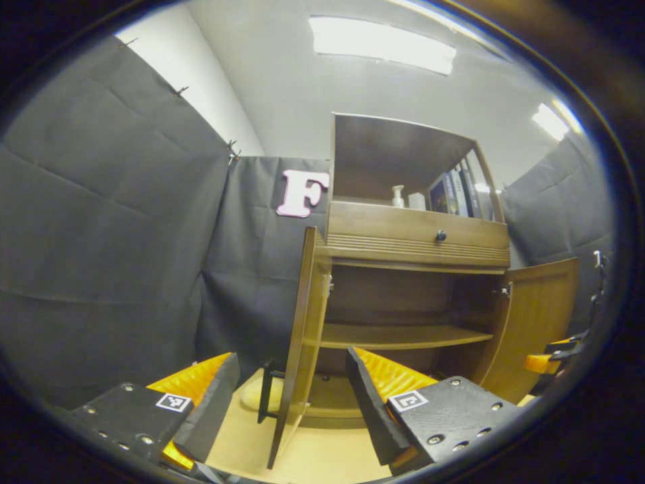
### Work out how far the pump bottle is from the camera's viewpoint. Tell me briefly.
82 centimetres or so.

### Can you see the books? Answer yes or no.
yes

